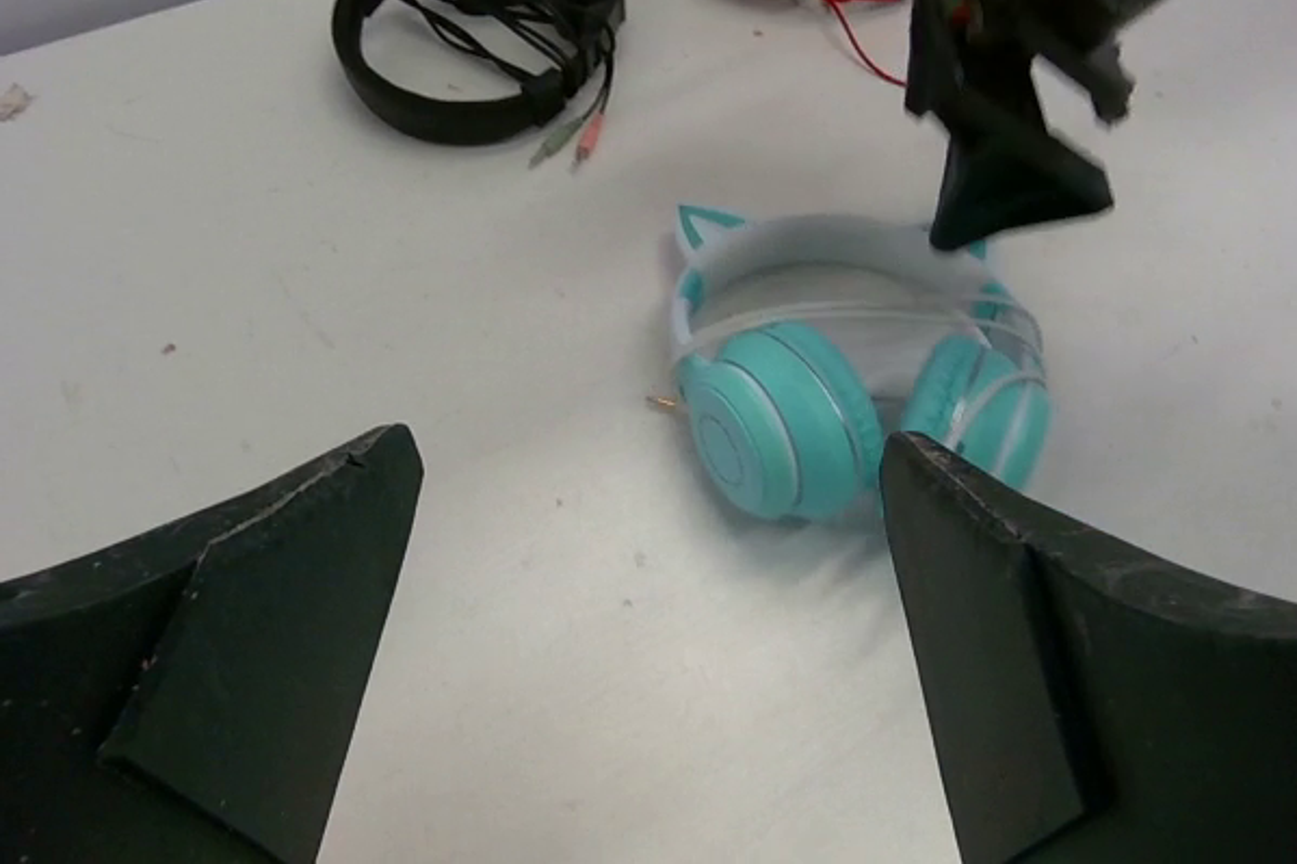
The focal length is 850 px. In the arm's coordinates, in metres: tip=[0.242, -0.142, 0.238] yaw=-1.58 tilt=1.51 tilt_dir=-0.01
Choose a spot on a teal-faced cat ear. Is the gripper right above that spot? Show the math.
Teal-faced cat ear: at (700, 226)
Going straight down, the gripper lands at: (637, 730)
Gap right in the picture ≈ 0.026 m
Gap up in the picture ≈ 0.240 m
Picture right, in the arm's axes = (cos(yaw), sin(yaw)) = (cos(-1.58), sin(-1.58)) = (-0.009, -1.000)
Picture up, in the arm's axes = (-sin(yaw), cos(yaw)) = (1.000, -0.009)
Move = gap right × picture right + gap up × picture up = 0.026 × (-0.009, -1.000) + 0.240 × (1.000, -0.009) = (0.240, -0.028) m
Target = tip + move = (0.242, -0.142) + (0.240, -0.028) = (0.482, -0.170) m
Distance to move = √(0.240² + (-0.028)²) = 0.242 m
Lined up (within 0.02 m)? 0.242 ≥ 0.02, so no
